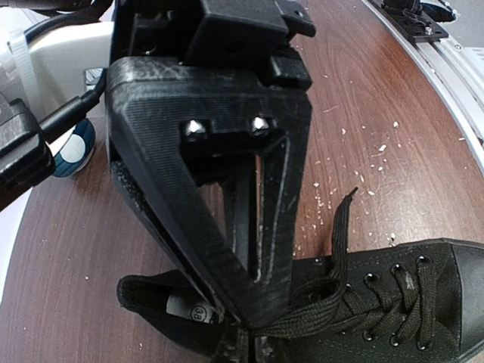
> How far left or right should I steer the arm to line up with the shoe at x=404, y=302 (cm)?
Should be 8.0 cm to the right.
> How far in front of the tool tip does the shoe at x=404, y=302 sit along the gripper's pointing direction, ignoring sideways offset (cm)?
1.1 cm from the fingertips.
